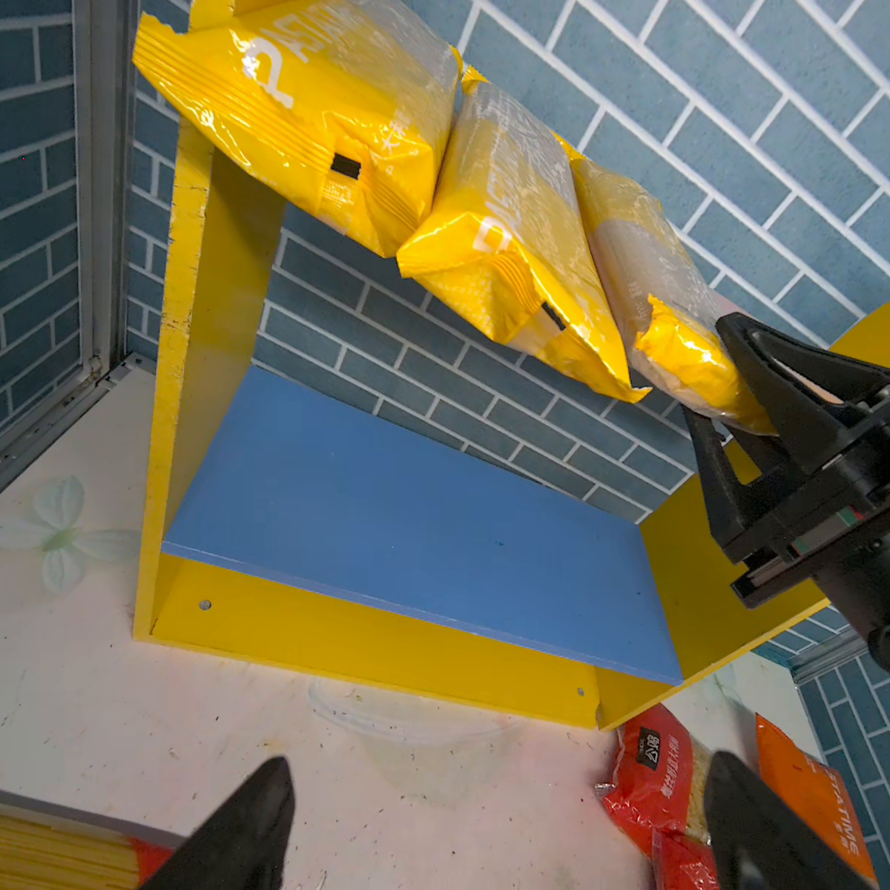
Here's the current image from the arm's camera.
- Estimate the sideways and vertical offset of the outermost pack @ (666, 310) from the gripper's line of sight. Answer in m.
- right 0.065 m, up 0.060 m
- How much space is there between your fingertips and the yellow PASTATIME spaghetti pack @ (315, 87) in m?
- about 0.176 m
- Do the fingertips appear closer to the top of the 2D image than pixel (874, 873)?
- yes
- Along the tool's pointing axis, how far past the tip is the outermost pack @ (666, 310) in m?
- about 0.128 m
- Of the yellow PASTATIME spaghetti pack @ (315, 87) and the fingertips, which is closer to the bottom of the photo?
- the fingertips
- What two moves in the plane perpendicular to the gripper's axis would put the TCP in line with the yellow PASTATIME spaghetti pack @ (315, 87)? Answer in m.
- left 0.051 m, up 0.120 m
